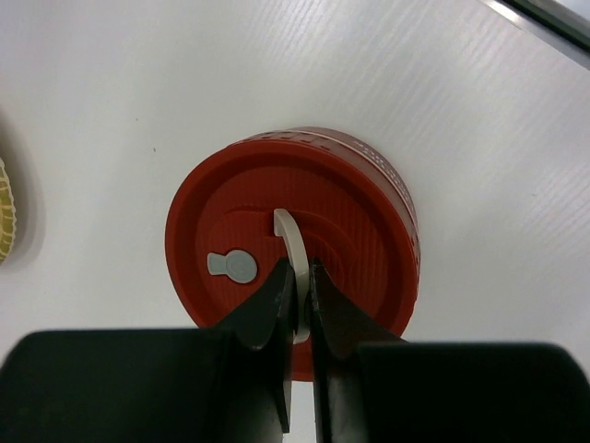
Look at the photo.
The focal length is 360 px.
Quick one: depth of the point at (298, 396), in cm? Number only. 25.0
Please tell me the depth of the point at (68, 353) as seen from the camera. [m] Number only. 0.034
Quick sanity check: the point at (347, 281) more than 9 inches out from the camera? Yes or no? no
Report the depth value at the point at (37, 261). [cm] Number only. 28.4
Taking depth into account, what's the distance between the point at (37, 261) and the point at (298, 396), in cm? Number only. 22.9
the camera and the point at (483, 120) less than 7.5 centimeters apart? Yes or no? no
